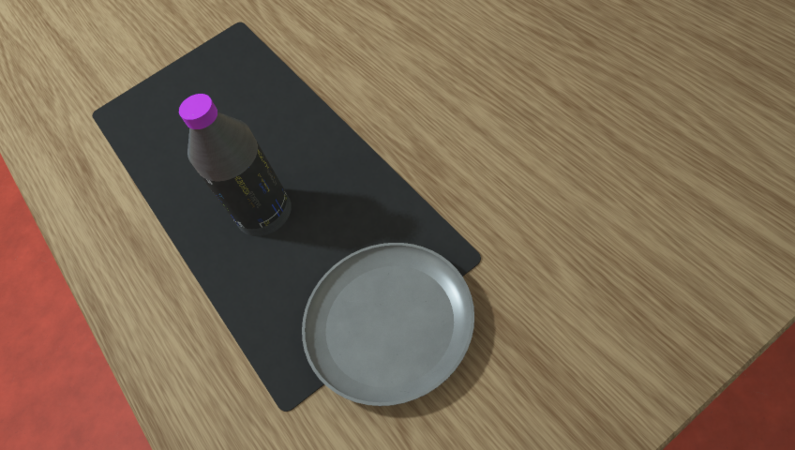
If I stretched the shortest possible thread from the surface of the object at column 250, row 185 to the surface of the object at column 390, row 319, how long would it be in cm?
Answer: 9 centimetres
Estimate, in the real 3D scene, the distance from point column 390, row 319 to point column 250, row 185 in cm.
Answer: 18 centimetres
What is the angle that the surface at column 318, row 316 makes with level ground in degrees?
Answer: 24 degrees
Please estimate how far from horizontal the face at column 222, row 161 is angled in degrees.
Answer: 61 degrees
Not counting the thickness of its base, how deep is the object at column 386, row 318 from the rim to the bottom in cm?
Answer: 1 centimetre
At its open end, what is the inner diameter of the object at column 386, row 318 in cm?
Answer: 15 centimetres
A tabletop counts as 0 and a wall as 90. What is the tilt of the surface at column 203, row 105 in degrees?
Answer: 1 degree
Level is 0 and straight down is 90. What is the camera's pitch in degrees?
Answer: 56 degrees
